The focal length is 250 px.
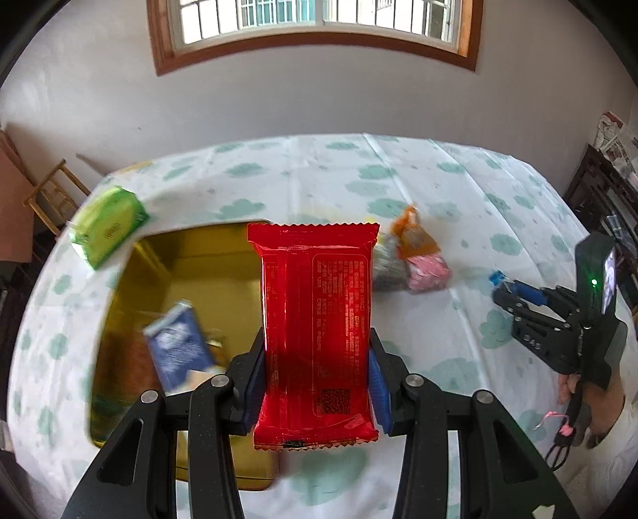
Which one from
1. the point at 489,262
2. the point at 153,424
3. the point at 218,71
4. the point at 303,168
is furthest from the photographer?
the point at 218,71

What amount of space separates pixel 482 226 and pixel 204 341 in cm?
38.6

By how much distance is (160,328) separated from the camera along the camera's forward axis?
6.98 inches

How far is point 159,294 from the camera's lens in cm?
24.2

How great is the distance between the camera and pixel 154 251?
0.818ft

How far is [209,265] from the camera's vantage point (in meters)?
0.27

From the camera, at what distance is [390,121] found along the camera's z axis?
1010 mm

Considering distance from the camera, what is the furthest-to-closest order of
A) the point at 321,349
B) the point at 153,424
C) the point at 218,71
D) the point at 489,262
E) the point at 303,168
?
the point at 218,71 > the point at 303,168 > the point at 489,262 > the point at 321,349 > the point at 153,424

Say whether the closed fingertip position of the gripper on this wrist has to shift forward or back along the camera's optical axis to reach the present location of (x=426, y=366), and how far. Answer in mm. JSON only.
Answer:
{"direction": "forward", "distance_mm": 67}

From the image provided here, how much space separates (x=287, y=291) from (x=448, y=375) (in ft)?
0.60

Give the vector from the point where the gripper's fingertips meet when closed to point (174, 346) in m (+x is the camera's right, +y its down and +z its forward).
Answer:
(-0.117, 0.026, 0.039)

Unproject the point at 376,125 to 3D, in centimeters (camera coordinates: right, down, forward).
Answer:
(28.7, -71.0, 102.8)

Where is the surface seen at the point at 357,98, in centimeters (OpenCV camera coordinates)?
(18.3, -79.0, 91.9)

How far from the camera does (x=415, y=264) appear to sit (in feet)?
0.78

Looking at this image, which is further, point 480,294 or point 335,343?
point 480,294

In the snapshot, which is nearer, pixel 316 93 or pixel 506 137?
pixel 316 93

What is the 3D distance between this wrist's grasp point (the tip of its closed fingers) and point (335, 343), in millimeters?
35

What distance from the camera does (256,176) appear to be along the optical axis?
0.38m

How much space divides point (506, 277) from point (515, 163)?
513 mm

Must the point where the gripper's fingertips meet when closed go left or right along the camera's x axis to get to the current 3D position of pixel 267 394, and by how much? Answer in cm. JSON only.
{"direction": "left", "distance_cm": 2.1}

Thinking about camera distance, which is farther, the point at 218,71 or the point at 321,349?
the point at 218,71

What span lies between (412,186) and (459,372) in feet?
0.96

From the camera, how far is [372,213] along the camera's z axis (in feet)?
1.05

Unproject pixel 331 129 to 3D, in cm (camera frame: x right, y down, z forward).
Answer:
(6.5, -67.7, 104.3)

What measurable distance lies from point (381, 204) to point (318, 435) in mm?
307

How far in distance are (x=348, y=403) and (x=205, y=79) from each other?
49.35 inches

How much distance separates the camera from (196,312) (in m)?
0.23
